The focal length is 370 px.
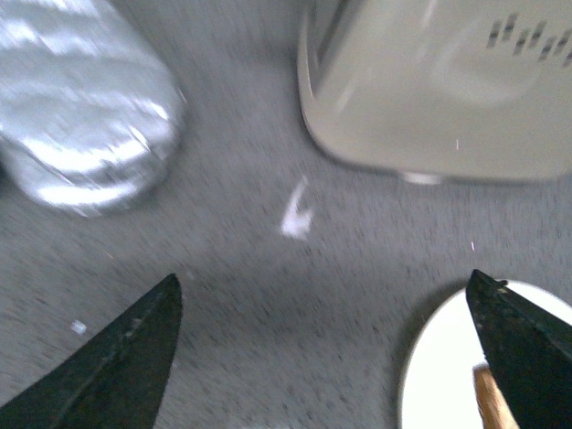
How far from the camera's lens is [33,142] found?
197 mm

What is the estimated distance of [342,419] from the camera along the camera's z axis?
0.22 m

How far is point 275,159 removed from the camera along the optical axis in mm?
281

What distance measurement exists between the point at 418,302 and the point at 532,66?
0.545 ft

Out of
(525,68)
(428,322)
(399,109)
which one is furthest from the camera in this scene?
(428,322)

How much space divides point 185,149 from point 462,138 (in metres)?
0.19

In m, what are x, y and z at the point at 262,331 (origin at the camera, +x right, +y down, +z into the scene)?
(-0.015, 0.075, 0.232)

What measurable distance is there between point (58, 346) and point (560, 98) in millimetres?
305

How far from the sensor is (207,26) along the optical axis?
12.30 inches

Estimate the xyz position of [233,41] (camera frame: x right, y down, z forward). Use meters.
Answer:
(-0.045, -0.149, 0.314)

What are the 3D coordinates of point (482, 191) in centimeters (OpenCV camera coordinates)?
(17.5, -2.0, 32.1)

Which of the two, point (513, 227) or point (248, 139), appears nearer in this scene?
point (248, 139)

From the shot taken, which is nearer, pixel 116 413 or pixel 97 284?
pixel 116 413

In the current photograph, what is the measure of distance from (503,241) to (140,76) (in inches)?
12.03

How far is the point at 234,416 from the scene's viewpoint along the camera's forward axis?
209 mm

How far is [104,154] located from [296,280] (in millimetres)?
141

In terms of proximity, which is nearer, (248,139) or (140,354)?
(140,354)

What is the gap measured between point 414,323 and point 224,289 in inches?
5.42

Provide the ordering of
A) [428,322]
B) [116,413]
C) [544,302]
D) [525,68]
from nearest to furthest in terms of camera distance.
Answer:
1. [116,413]
2. [525,68]
3. [428,322]
4. [544,302]

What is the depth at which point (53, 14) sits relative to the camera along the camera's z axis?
0.24m

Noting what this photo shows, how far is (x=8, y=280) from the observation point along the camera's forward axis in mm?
208

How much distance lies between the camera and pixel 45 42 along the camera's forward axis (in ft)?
0.74

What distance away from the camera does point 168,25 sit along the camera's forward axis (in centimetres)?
30.2
